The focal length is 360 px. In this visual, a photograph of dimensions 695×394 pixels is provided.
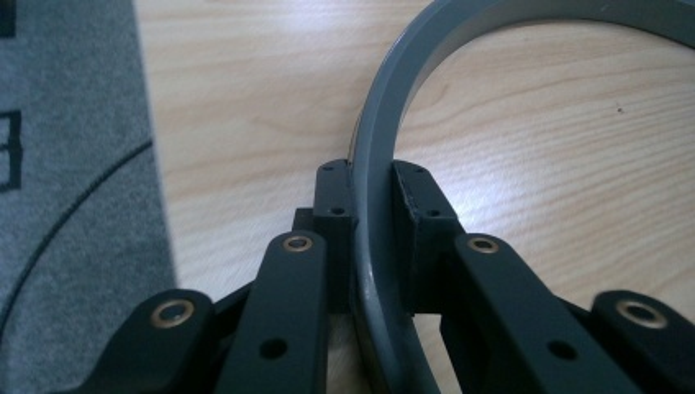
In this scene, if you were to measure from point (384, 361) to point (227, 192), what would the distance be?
68mm

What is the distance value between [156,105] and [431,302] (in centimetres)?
10.8

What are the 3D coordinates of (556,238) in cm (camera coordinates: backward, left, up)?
(-12.2, -7.2, -1.4)

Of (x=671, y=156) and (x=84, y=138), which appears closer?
(x=671, y=156)

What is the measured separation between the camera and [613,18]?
0.570ft

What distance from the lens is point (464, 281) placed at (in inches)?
2.68

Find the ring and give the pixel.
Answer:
(386, 164)

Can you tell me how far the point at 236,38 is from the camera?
5.42 inches

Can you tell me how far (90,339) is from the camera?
2.058 ft

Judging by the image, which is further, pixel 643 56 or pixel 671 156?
pixel 643 56

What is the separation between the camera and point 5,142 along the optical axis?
747mm

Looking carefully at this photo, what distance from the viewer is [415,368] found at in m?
0.077

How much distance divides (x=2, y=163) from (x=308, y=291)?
3.195ft

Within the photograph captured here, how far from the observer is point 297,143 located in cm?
12.3

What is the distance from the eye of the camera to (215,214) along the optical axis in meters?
0.108

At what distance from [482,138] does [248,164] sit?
86mm

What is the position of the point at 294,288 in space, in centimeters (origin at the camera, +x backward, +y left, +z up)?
(-6.3, 0.9, -1.6)
